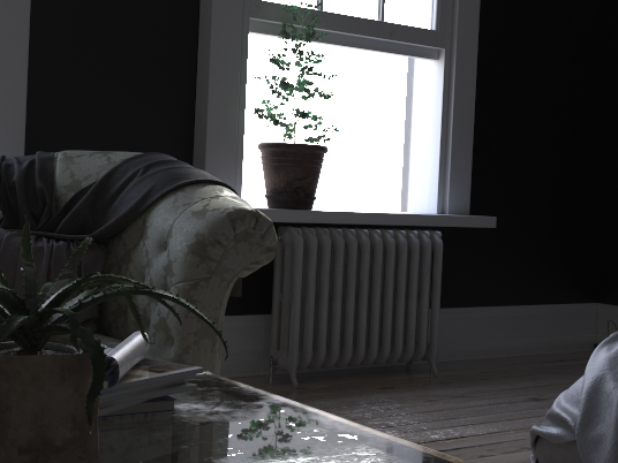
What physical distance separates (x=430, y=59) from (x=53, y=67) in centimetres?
232

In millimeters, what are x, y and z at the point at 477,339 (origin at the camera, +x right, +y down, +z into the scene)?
(1069, 682, 6479)

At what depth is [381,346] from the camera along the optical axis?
5.79m

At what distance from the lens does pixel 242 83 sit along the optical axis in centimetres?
530

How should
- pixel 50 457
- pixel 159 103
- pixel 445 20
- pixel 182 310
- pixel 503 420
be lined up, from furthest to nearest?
pixel 445 20 → pixel 159 103 → pixel 503 420 → pixel 182 310 → pixel 50 457

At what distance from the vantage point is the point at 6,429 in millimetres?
1433

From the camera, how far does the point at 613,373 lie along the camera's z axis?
3.57m

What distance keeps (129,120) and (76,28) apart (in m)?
0.51

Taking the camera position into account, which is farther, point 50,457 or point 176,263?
point 176,263

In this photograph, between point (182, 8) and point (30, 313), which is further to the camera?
point (182, 8)

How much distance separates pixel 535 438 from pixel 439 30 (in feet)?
9.72

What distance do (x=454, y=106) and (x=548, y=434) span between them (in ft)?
9.28

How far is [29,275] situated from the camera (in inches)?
59.2

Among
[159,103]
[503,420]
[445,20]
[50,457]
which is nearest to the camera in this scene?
[50,457]

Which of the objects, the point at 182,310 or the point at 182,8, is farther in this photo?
the point at 182,8

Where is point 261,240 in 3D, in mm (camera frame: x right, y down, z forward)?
(-167, 30, 3566)

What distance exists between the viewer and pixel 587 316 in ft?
23.2

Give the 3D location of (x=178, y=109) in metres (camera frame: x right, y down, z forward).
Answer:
(-0.67, -0.62, 5.23)

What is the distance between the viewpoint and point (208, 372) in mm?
2436

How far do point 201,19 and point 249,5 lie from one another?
10.5 inches

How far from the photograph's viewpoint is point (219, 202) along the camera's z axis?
3.63 metres

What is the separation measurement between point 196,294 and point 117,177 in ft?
2.48

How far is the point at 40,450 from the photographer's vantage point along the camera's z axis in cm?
145
